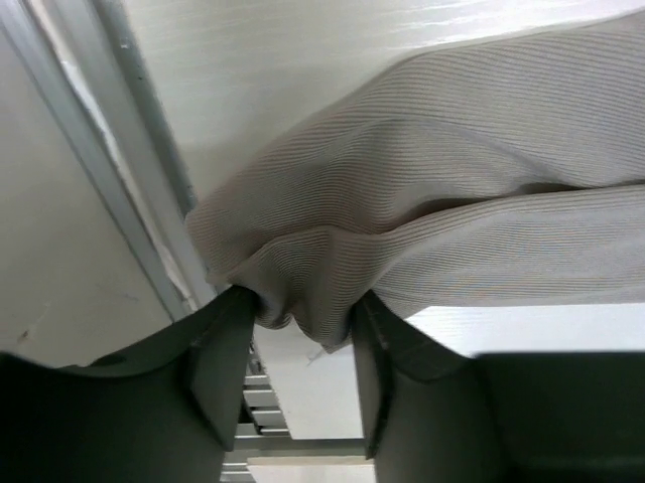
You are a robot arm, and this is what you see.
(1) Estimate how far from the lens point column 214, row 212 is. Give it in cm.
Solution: 12.2 centimetres
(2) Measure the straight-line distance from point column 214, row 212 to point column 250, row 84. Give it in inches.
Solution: 1.7 inches
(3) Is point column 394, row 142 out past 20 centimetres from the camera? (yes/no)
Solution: no
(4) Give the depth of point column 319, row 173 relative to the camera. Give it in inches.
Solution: 4.4 inches
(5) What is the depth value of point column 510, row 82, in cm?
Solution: 9.4 centimetres
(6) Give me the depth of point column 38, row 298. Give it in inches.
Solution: 5.7 inches
